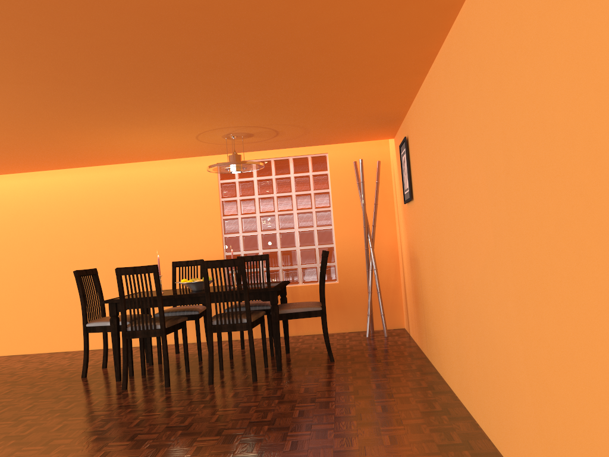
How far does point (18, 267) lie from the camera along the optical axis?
5.23 meters

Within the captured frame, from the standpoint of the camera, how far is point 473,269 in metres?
2.20

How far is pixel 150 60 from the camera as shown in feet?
7.63

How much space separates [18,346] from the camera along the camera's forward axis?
205 inches

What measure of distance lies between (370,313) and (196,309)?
5.01 ft

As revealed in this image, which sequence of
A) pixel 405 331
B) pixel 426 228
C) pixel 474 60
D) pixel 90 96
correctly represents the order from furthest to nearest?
1. pixel 405 331
2. pixel 426 228
3. pixel 90 96
4. pixel 474 60

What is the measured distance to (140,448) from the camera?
7.73 feet

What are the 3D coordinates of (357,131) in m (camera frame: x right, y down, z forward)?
(0.42, -0.77, 4.18)

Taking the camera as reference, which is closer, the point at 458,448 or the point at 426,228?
the point at 458,448

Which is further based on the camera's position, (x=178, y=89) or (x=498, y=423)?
(x=178, y=89)

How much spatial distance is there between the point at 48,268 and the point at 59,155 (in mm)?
1527

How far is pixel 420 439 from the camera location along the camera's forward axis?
2.21 m

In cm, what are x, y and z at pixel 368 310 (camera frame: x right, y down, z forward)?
(57, 73, 468)

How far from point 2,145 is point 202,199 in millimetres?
1846

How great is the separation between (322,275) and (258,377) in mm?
846

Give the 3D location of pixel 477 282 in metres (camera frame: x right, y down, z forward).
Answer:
(0.70, 0.22, 2.15)

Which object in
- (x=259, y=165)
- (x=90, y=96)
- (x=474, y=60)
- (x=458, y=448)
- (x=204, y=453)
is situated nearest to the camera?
(x=474, y=60)

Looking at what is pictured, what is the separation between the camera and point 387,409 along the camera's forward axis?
2.64m

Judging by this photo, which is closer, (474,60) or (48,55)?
(474,60)

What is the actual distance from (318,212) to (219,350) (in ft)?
5.87

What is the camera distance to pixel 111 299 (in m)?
3.73

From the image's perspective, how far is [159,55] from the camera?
2.28 metres

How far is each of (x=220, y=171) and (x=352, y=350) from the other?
174 cm
